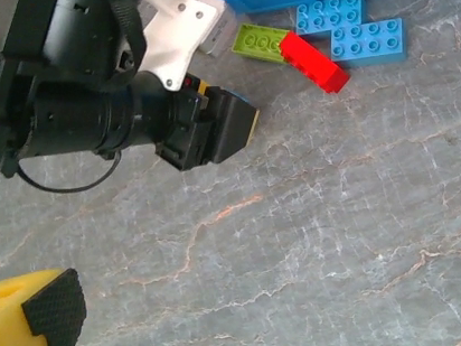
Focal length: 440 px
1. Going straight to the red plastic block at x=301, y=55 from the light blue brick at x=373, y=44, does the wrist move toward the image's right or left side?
left
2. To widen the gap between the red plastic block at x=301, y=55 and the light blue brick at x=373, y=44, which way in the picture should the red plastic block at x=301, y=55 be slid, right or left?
left
